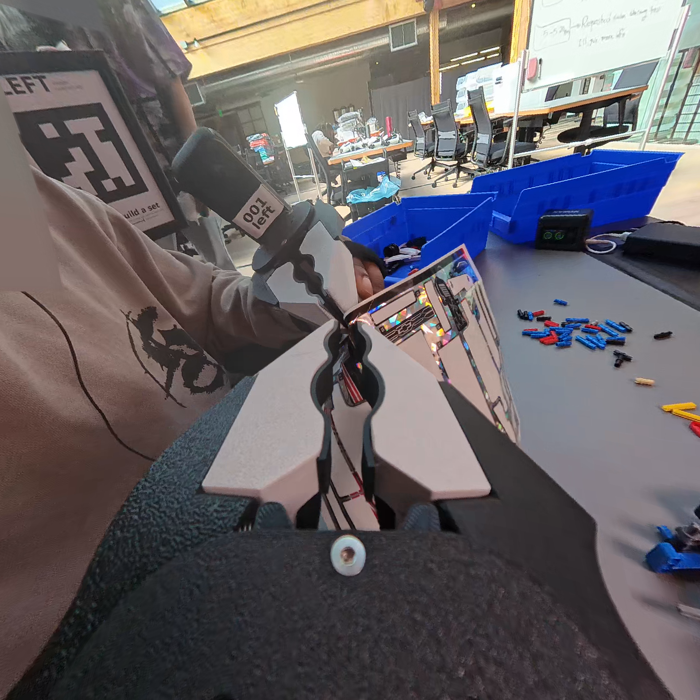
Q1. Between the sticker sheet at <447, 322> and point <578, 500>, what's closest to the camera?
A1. The sticker sheet at <447, 322> sits closer.

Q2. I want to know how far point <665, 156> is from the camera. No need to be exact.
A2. Looks like 21 inches.

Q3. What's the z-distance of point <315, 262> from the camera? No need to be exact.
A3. It's about 8 inches away.

